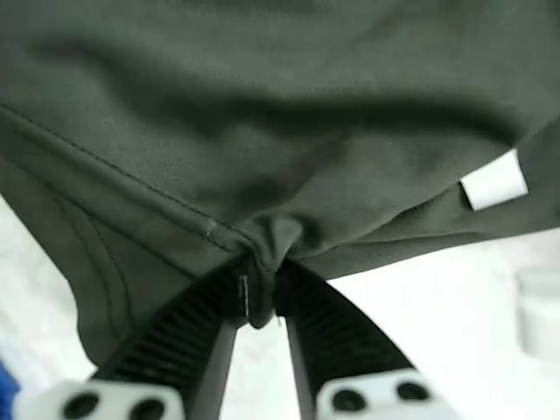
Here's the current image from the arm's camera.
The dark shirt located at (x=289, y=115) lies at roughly 0.12 meters from the camera.
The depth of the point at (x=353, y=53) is 0.12 meters.
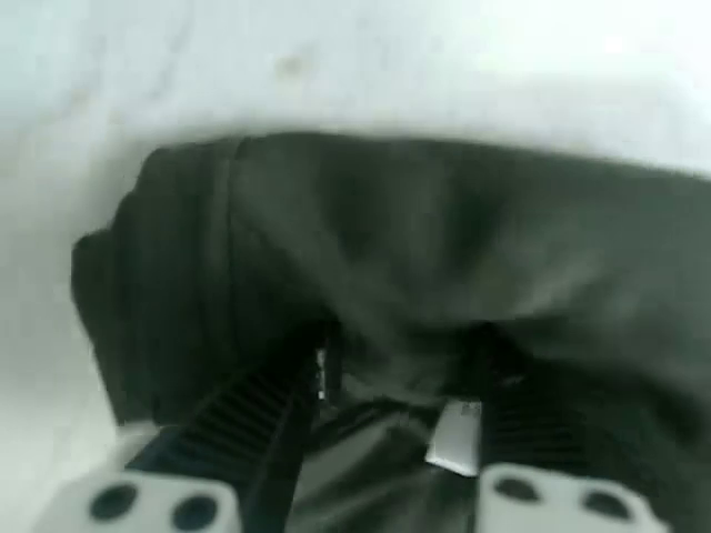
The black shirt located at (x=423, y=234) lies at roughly 0.12 meters from the camera.
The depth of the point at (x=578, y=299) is 0.12 meters.
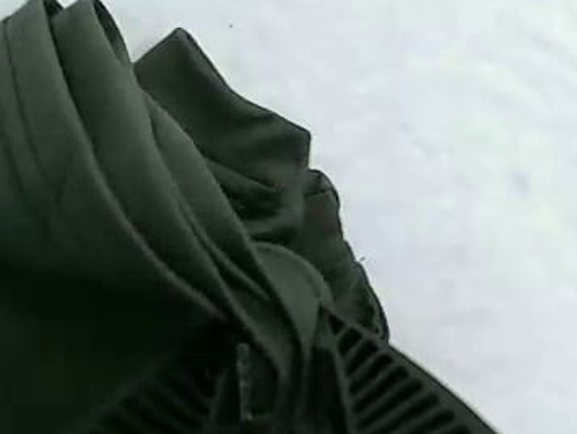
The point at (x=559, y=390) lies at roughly 0.22 meters from the camera.
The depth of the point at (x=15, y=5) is 0.22 meters.
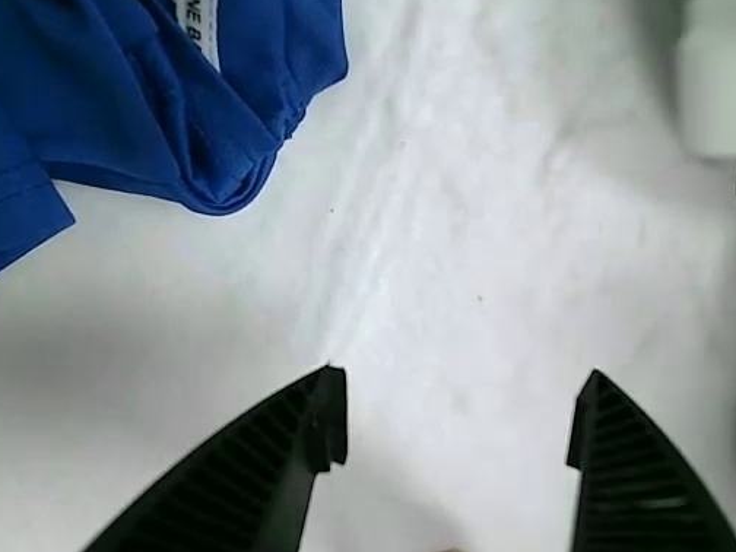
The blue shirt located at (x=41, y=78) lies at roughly 0.16 meters from the camera.
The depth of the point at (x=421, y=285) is 0.20 meters.
